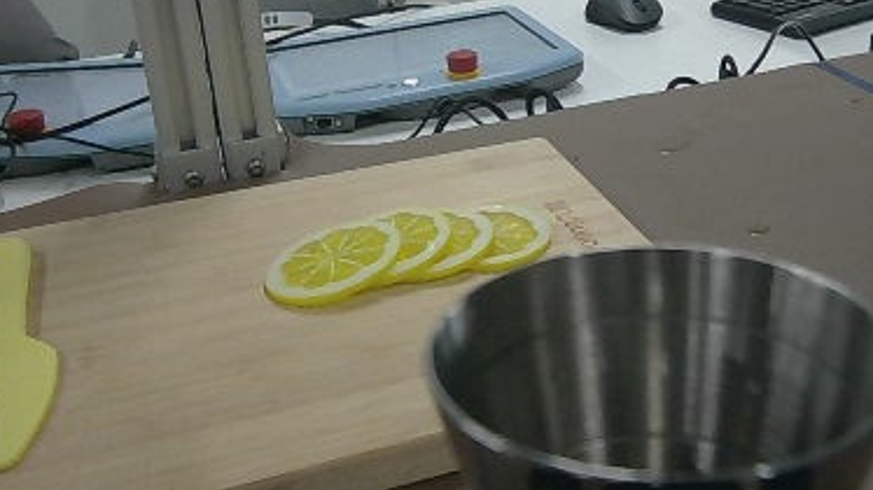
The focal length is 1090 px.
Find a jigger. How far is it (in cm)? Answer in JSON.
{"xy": [666, 416], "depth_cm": 13.5}
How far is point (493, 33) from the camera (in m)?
1.129
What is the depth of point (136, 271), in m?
0.474
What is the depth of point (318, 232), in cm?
50.3
